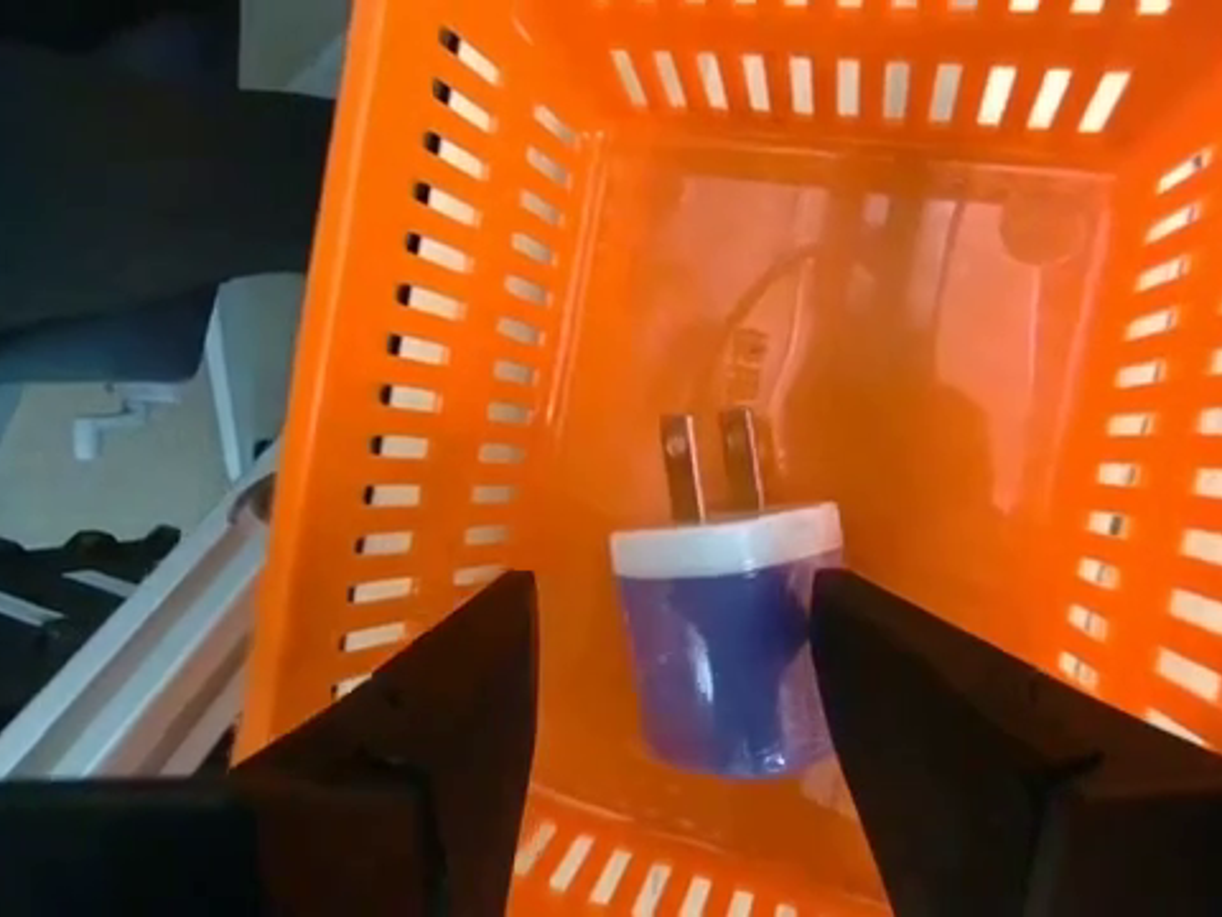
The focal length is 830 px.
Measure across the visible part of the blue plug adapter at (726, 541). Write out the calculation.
Actual size ~ 6.0 cm
Opposite edges: (726, 413), (726, 775)
Size in pixels = 775 - 413 = 362 px
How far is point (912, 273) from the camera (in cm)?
13.7
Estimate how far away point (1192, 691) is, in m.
0.092
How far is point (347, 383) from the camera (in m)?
0.111
